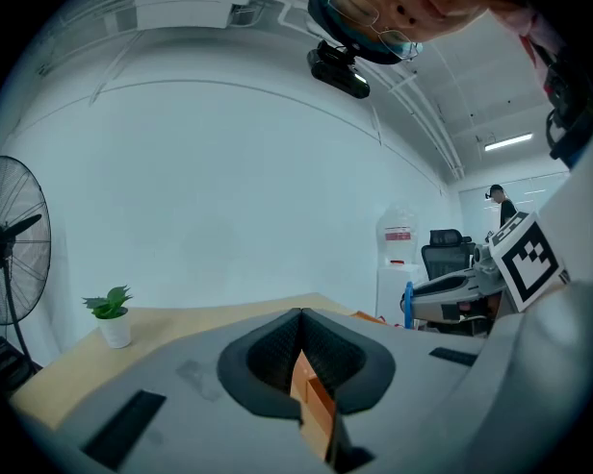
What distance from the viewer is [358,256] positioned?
97.0cm

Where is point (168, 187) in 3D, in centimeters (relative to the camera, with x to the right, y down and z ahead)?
(-58.5, -23.1, 52.4)

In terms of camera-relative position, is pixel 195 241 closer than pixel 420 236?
Yes

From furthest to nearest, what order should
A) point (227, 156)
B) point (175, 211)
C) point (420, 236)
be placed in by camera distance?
1. point (420, 236)
2. point (227, 156)
3. point (175, 211)

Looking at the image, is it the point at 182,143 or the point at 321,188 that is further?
the point at 321,188

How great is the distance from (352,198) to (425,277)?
0.887 m

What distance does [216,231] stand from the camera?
2.010 ft

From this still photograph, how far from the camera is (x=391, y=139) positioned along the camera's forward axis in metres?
1.409

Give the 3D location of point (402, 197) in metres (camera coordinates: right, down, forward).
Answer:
(1.150, -0.431, 1.340)

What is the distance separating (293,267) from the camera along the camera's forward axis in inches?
29.88

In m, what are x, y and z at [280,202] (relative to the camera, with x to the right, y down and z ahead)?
(-0.084, -0.184, 0.753)

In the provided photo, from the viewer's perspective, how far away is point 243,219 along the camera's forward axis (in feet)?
2.190

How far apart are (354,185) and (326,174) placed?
0.259 metres

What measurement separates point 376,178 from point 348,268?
85.2cm

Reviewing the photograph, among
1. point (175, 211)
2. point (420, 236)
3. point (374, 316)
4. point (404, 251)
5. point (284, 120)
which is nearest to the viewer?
point (175, 211)

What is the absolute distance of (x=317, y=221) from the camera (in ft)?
2.759

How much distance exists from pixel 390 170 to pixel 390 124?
93.7 centimetres

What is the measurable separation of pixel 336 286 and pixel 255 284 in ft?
1.639

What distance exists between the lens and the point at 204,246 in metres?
0.588

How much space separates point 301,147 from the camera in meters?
0.834

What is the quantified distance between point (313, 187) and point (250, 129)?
506mm

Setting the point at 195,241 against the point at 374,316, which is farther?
the point at 374,316

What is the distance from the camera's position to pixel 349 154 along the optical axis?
40.17 inches
